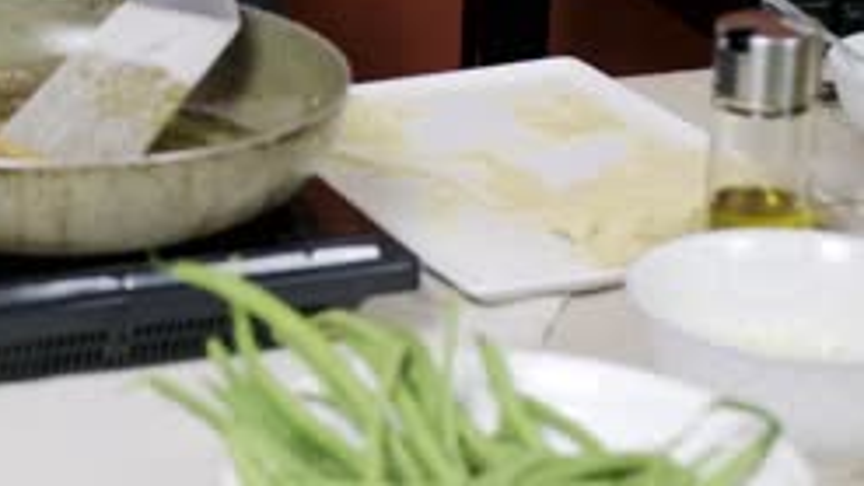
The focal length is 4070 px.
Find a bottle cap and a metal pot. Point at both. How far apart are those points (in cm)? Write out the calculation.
Bottle cap: at (764, 64), depth ≈ 199.5 cm
Metal pot: at (68, 197), depth ≈ 189.5 cm
Gap in the image plane ≈ 34.8 cm
Depth gap = 199.5 - 189.5 = 10.0 cm
Straight-line distance = sqrt(gap in the image plane^2 + depth gap^2) = sqrt(34.8^2 + 10.0^2) = 36.2 cm
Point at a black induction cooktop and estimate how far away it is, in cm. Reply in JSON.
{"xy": [5, 298], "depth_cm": 191.3}
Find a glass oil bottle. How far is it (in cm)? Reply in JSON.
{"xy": [760, 120], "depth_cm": 201.8}
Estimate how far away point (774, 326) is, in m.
1.904
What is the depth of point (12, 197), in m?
1.897
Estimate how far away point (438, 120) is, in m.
2.282
